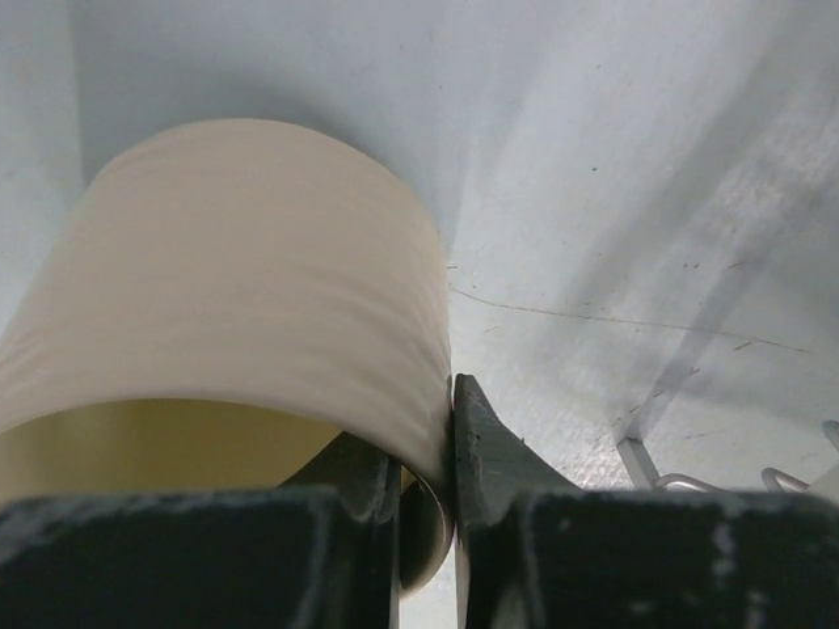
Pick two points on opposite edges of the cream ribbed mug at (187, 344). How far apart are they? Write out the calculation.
Real size ≈ 8.0 cm
Edges: (3, 334), (447, 359)
Size in the image = √((447 - 3)² + (359 - 334)²) = 445 px
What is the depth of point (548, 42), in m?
0.141
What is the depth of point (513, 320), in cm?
19.1
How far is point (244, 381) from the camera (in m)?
0.082
